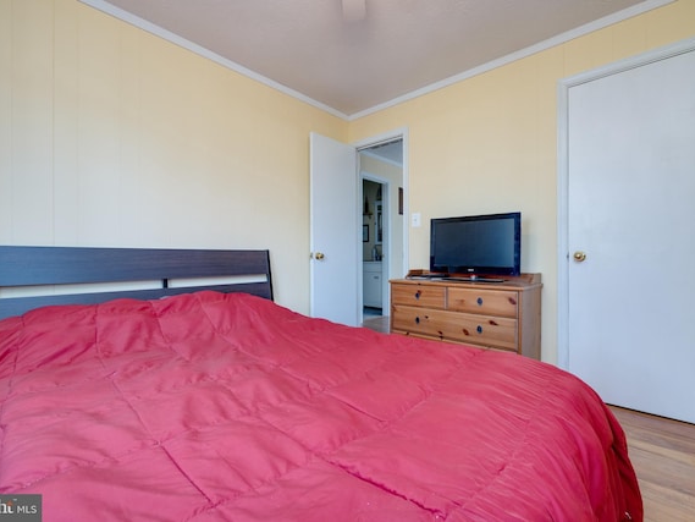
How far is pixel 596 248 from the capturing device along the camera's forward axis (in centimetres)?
224

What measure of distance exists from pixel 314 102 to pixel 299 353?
276 centimetres

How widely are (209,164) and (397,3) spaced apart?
5.51ft

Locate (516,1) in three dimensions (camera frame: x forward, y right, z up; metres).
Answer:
(2.01, 1.03, 1.58)

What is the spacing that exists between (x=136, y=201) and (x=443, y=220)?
7.32ft

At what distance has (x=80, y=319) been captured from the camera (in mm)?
1508

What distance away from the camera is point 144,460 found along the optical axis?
26.1 inches

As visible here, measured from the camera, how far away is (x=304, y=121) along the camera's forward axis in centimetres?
325

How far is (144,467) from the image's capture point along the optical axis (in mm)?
638

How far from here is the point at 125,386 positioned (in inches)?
41.0

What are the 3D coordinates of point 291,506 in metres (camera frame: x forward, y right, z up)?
(0.52, -0.09, -0.39)

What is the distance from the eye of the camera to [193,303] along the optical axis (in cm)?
183

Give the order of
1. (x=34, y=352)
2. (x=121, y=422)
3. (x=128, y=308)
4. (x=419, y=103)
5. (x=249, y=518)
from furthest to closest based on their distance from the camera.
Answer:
(x=419, y=103)
(x=128, y=308)
(x=34, y=352)
(x=121, y=422)
(x=249, y=518)

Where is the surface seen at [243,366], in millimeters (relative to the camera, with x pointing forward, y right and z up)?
(1225, -384, -389)

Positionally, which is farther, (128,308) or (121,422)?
(128,308)

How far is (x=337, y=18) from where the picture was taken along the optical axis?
2166 millimetres

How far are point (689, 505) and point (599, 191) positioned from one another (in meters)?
1.74

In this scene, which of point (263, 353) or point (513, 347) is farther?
point (513, 347)

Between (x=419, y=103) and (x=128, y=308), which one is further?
(x=419, y=103)

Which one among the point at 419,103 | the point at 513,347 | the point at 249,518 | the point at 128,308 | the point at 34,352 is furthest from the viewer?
the point at 419,103

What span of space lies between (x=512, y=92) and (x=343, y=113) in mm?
1713

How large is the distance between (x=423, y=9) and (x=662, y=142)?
168 centimetres

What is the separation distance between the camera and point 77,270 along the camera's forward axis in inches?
74.1
